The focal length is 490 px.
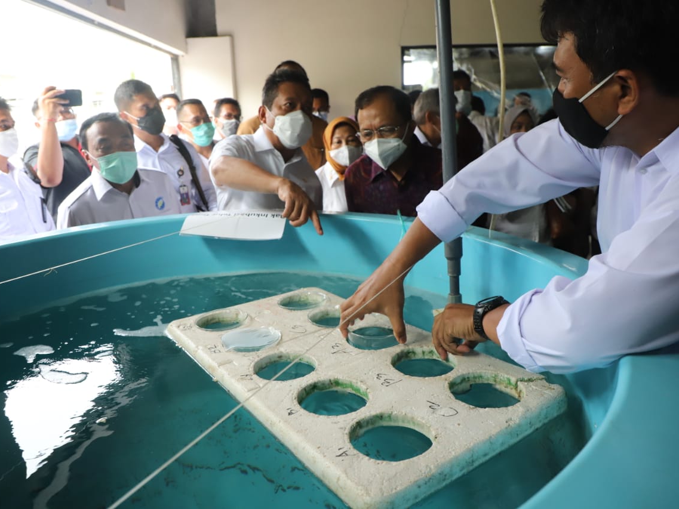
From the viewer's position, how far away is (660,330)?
0.51 m

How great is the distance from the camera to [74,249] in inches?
50.0

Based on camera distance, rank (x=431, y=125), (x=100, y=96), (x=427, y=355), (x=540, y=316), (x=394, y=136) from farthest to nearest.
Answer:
(x=100, y=96) > (x=431, y=125) > (x=394, y=136) > (x=427, y=355) > (x=540, y=316)

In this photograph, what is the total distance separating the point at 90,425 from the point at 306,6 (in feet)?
19.2

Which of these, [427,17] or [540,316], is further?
[427,17]

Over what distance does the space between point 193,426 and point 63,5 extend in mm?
3432

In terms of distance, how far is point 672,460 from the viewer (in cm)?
36

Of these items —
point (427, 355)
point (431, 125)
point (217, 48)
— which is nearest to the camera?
point (427, 355)

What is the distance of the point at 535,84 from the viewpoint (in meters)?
6.15

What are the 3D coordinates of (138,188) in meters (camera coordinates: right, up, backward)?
(-0.91, 0.30, -2.19)

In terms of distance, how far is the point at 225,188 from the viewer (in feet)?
5.77

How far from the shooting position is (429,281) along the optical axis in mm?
1223

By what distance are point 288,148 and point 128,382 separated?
48.5 inches

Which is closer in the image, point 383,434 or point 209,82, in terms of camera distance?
point 383,434

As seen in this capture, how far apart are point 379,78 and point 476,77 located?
1.19m

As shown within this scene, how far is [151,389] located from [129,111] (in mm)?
2333

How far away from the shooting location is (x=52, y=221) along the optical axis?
2393mm

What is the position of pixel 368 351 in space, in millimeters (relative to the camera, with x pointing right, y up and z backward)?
(49, -166, -831)

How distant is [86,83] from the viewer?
3.77 meters

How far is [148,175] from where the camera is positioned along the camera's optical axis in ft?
7.53

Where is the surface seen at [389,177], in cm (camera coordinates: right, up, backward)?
(18, 28, -176)

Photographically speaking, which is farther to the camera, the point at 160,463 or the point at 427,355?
the point at 427,355

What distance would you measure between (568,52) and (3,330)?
3.86 ft
